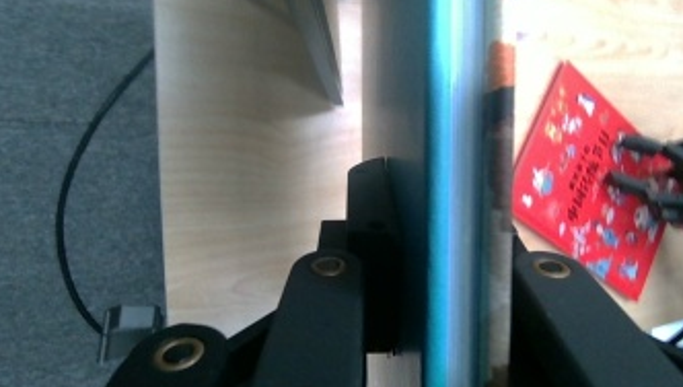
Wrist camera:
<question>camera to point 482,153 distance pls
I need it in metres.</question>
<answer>Roughly 0.060 metres</answer>
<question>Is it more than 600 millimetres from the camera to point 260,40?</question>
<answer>No</answer>
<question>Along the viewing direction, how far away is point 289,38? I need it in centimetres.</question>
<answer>Roughly 35.4 centimetres</answer>
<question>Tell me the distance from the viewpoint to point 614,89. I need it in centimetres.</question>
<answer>Roughly 50.2 centimetres</answer>
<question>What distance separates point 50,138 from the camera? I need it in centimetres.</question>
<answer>Roughly 84.1 centimetres</answer>
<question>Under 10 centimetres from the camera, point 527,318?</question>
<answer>Yes</answer>
